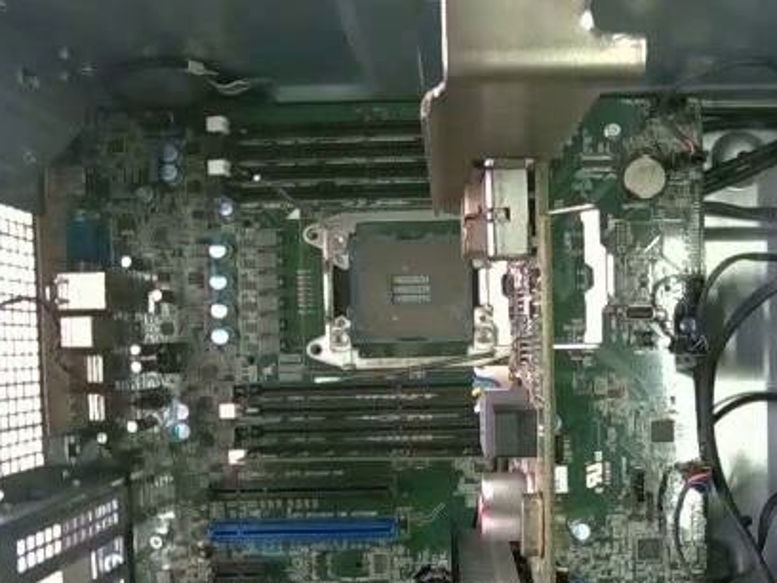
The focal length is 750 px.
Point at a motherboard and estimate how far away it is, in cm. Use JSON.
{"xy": [286, 345], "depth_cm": 36.5}
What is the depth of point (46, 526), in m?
0.295
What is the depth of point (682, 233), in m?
0.362
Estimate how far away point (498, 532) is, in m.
0.139
